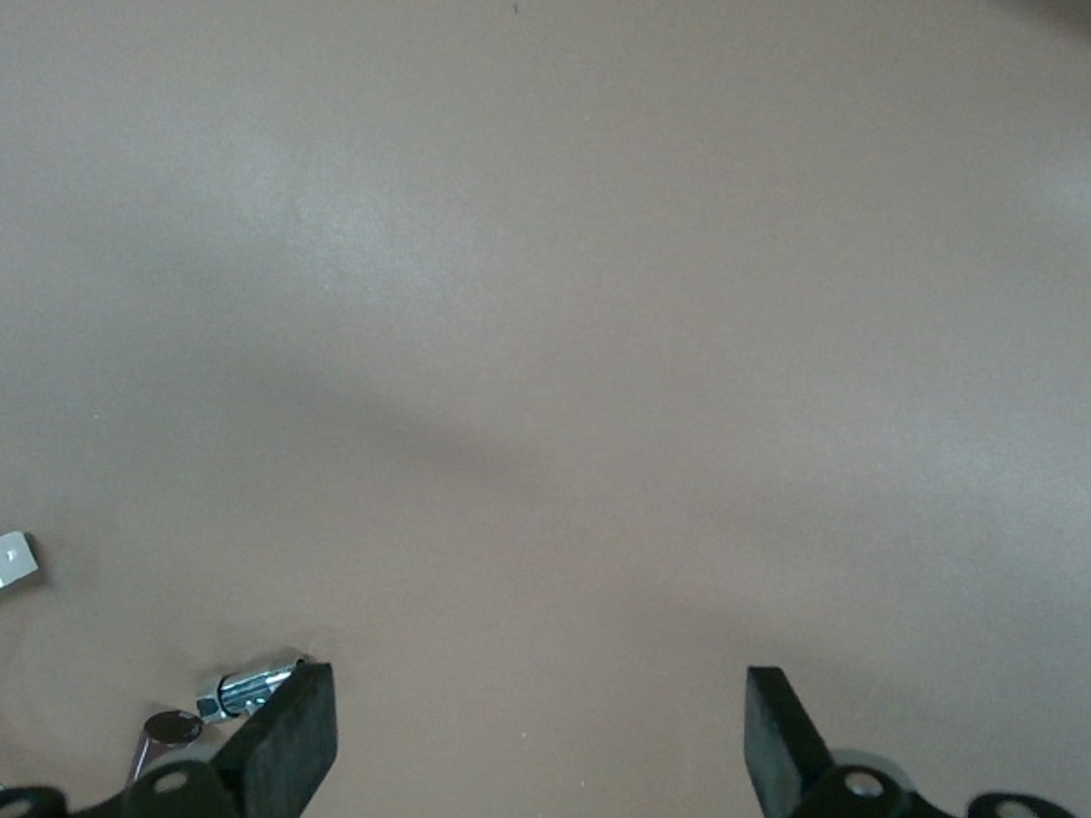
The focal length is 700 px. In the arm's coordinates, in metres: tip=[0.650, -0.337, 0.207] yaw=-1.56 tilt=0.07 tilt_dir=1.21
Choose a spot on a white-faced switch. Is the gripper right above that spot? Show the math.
White-faced switch: at (18, 564)
Going straight down, the gripper lands at: (591, 532)
Error right in the picture ~ -0.326 m
Error up in the picture ~ -0.014 m
Picture right, in the arm's axes = (cos(yaw), sin(yaw)) = (cos(-1.56), sin(-1.56)) = (0.011, -1.000)
Picture up, in the arm's axes = (-sin(yaw), cos(yaw)) = (1.000, 0.011)
Move = error right * picture right + error up * picture up = -0.326 * (0.011, -1.000) + (-0.014) * (1.000, 0.011) = (-0.018, 0.326) m
Target = tip + move = (0.650, -0.337) + (-0.018, 0.326) = (0.632, -0.011) m
Length of the move = sqrt((-0.018)**2 + 0.326**2) = 0.326 m
Lined up (within 0.02 m)? 0.326 >= 0.02, so no
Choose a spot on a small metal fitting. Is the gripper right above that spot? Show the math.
Small metal fitting: at (226, 696)
Going straight down, the gripper lands at: (591, 532)
Error right in the picture ~ -0.201 m
Error up in the picture ~ -0.086 m
Picture right, in the arm's axes = (cos(yaw), sin(yaw)) = (cos(-1.56), sin(-1.56)) = (0.011, -1.000)
Picture up, in the arm's axes = (-sin(yaw), cos(yaw)) = (1.000, 0.011)
Move = error right * picture right + error up * picture up = -0.201 * (0.011, -1.000) + (-0.086) * (1.000, 0.011) = (-0.088, 0.200) m
Target = tip + move = (0.650, -0.337) + (-0.088, 0.200) = (0.562, -0.137) m
Length of the move = sqrt((-0.088)**2 + 0.200**2) = 0.219 m
Lined up (within 0.02 m)? 0.219 >= 0.02, so no
